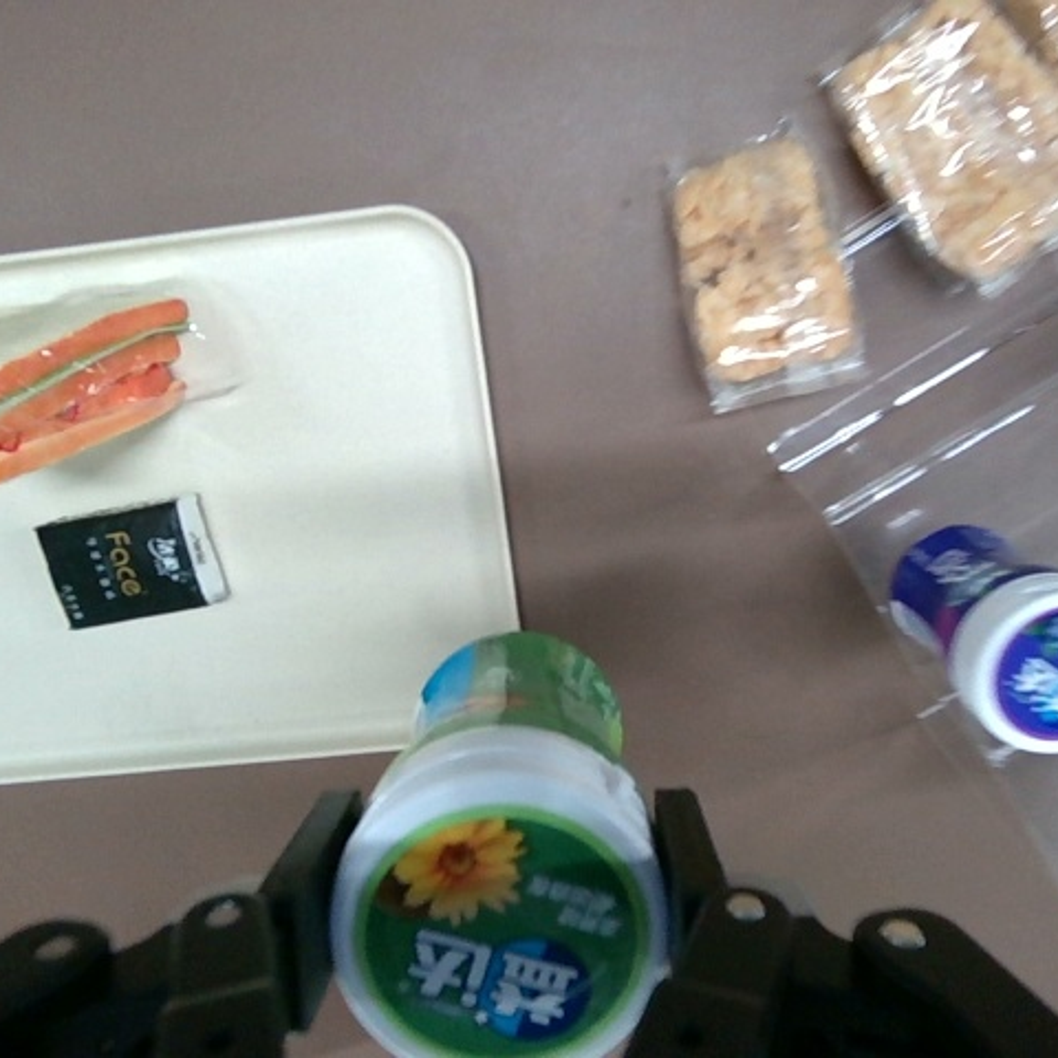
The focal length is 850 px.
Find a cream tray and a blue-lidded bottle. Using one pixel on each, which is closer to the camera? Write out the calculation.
Cream tray: pixel (360, 441), depth ≈ 41.4 cm
Blue-lidded bottle: pixel (1039, 655), depth ≈ 25.3 cm
Compare the depths: 25.3 < 41.4
Closer: blue-lidded bottle
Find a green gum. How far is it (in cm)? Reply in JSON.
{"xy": [501, 871], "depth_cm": 13.0}
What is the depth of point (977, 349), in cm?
39.4
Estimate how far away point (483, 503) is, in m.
0.419
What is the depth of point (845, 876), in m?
0.470
